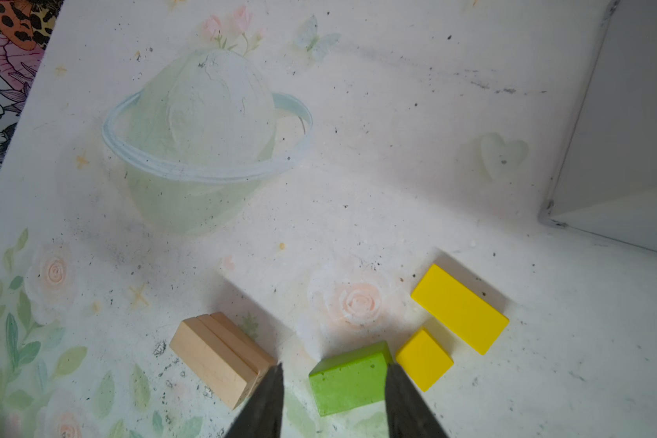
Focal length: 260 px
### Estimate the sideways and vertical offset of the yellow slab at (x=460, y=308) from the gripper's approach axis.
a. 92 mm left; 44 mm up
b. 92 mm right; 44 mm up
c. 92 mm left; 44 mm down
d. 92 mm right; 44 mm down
d

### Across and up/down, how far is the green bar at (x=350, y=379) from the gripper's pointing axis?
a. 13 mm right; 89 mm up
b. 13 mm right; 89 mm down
b

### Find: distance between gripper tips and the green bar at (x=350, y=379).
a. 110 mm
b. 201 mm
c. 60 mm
a

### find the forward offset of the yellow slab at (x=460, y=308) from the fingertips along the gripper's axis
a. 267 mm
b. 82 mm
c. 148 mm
b

